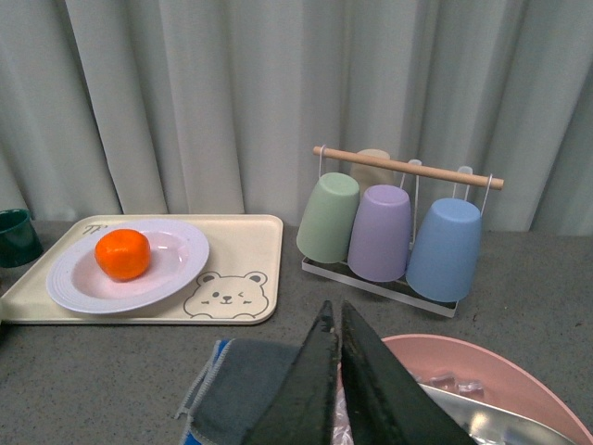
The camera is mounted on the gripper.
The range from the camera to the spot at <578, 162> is 613 mm.
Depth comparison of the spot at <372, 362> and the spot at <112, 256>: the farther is the spot at <112, 256>.
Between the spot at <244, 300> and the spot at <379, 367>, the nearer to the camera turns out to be the spot at <379, 367>.
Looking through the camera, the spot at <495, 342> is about 452 mm away.
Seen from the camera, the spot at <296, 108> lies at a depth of 575 mm.
